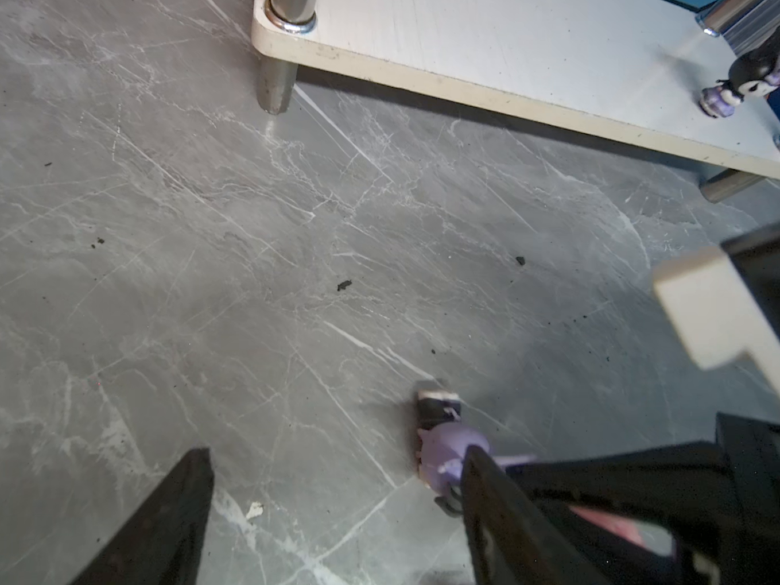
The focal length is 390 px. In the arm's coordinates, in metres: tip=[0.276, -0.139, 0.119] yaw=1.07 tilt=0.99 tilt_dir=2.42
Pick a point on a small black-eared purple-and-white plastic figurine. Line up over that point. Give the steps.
Small black-eared purple-and-white plastic figurine: pixel (764, 70)
Where the gripper would land: (261, 470)
Error right in the picture ≈ 0.340 m
Error up in the picture ≈ 0.244 m
Picture right, in the arm's axes = (cos(yaw), sin(yaw)) = (cos(1.07), sin(1.07)) = (0.480, 0.877)
Picture up, in the arm's axes = (-sin(yaw), cos(yaw)) = (-0.877, 0.480)
Move = error right × picture right + error up × picture up = 0.340 × (0.480, 0.877) + 0.244 × (-0.877, 0.480) = (-0.051, 0.415) m
New position = tip + move = (0.276, -0.139) + (-0.051, 0.415) = (0.225, 0.276) m
Distance to move = √((-0.051)² + 0.415²) = 0.418 m
Lined up before the move (within 0.02 m)? 0.418 ≥ 0.02, so no
